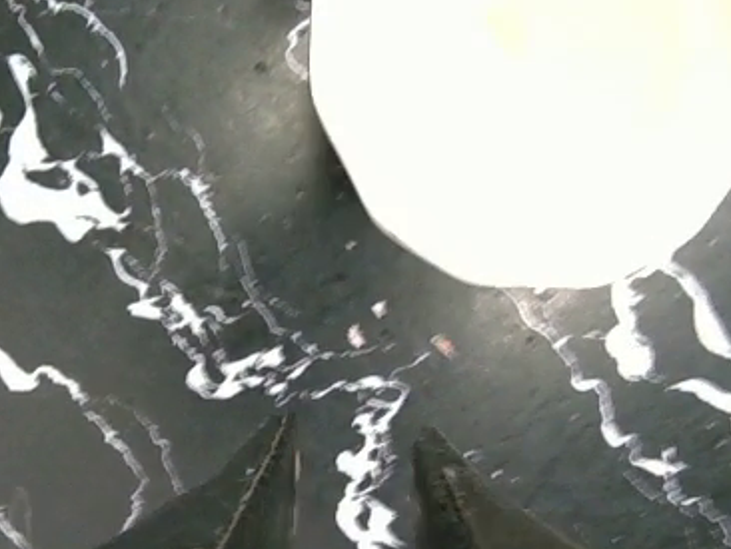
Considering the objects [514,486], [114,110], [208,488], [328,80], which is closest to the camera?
[208,488]

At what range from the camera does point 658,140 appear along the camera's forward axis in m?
0.141

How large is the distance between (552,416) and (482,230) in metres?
0.142

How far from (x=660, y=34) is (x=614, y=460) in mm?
169

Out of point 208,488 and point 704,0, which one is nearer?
point 208,488

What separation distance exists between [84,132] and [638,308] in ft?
0.607

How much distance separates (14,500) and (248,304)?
0.336ft

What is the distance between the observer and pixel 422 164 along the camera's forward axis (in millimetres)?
138

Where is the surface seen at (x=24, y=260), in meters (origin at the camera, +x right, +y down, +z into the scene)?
(-0.106, -0.004, 0.244)

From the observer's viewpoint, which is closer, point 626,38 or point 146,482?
point 626,38

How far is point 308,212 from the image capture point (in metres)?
0.249

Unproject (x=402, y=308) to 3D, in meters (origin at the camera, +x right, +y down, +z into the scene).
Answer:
(0.012, 0.011, 0.255)

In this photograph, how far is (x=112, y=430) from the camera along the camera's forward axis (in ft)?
0.829

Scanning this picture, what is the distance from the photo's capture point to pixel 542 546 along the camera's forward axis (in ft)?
0.274

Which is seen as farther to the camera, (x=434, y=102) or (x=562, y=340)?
(x=562, y=340)

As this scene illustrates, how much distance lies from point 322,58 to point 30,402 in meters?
0.173

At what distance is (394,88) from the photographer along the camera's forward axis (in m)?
0.137

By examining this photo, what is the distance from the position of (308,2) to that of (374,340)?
105 mm

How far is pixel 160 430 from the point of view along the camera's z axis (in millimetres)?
254

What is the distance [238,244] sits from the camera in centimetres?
24.9

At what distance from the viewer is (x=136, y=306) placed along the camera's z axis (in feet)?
0.816

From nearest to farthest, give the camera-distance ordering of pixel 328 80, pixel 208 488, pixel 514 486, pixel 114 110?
pixel 208 488 < pixel 328 80 < pixel 114 110 < pixel 514 486

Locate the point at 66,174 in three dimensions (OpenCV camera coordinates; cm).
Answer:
(-9.2, -3.0, 24.2)
